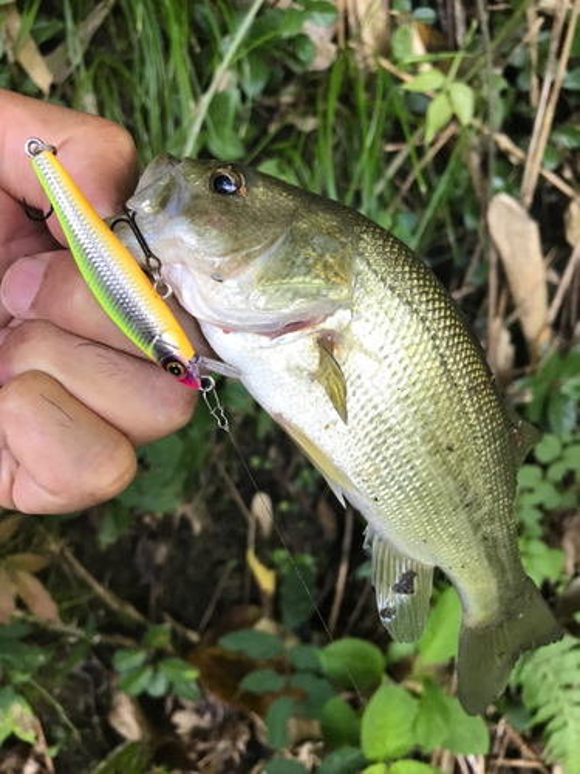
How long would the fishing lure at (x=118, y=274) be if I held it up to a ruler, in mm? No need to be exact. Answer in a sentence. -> It's about 70 mm long.
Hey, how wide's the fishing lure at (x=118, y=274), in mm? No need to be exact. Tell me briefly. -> Something like 12 mm.
